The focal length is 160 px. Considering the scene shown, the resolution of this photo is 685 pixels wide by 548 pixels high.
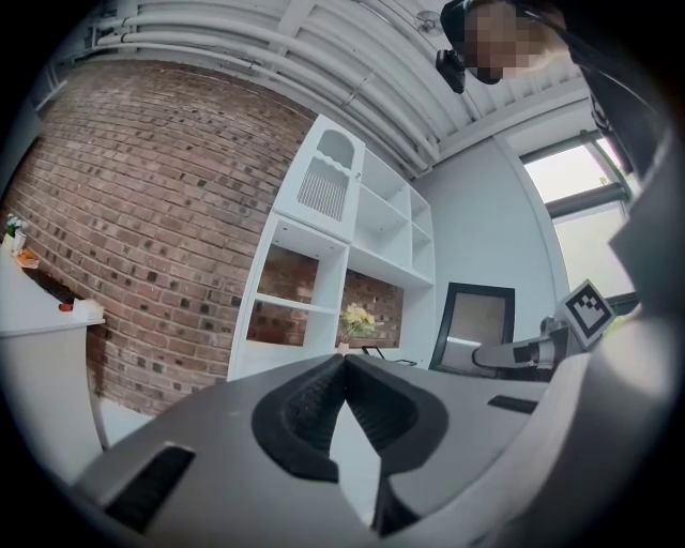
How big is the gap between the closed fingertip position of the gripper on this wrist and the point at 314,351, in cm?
51.0

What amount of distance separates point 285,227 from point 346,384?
0.489 meters

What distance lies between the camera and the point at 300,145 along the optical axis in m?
0.890

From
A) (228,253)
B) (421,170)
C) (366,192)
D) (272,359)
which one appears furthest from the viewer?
(421,170)

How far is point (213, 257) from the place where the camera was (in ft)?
1.858

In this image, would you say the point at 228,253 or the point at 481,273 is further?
the point at 481,273

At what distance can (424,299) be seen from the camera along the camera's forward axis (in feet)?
3.150

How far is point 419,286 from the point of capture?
1.001 meters

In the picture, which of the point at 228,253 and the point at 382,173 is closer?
the point at 228,253

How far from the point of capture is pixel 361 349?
82.0 centimetres

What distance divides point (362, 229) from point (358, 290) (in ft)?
1.221

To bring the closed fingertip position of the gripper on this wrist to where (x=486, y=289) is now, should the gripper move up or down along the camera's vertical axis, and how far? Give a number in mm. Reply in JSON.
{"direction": "up", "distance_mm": 25}

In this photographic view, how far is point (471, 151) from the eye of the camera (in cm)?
112.5

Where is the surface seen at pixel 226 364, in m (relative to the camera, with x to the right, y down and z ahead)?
(-0.470, 0.378, 0.525)

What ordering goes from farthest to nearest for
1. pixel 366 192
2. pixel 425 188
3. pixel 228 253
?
pixel 425 188
pixel 366 192
pixel 228 253

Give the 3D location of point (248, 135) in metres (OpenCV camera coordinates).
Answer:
(-0.536, -0.794, 0.691)

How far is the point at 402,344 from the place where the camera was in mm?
990

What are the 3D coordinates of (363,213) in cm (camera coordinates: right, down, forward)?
(12.3, -33.0, 87.3)

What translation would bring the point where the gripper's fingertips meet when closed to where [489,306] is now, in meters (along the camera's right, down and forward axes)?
(0.218, 0.000, 0.083)

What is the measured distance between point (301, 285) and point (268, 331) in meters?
0.260

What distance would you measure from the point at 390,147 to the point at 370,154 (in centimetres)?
73.3

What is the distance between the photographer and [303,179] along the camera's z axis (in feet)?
1.666

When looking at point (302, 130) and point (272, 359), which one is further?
point (302, 130)

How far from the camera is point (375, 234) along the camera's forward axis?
3.341ft

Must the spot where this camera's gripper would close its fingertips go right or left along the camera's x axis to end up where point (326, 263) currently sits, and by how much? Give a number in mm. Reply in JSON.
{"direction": "left", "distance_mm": 68}

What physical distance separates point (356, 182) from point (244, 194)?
0.534m

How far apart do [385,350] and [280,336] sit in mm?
622
